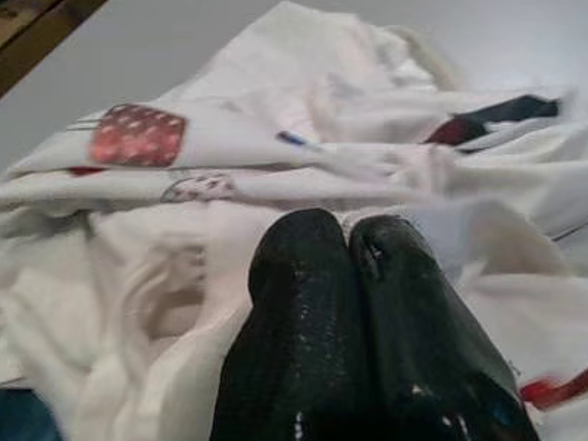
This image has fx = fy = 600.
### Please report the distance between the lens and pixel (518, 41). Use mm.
Around 374 millimeters.

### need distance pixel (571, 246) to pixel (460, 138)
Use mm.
~71 millimeters

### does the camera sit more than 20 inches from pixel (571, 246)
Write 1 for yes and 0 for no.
0

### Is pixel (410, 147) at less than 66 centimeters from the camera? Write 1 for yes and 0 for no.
1

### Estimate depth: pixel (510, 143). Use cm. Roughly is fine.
About 27 centimeters.

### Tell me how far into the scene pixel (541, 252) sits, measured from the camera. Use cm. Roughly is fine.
It's about 26 centimeters away.

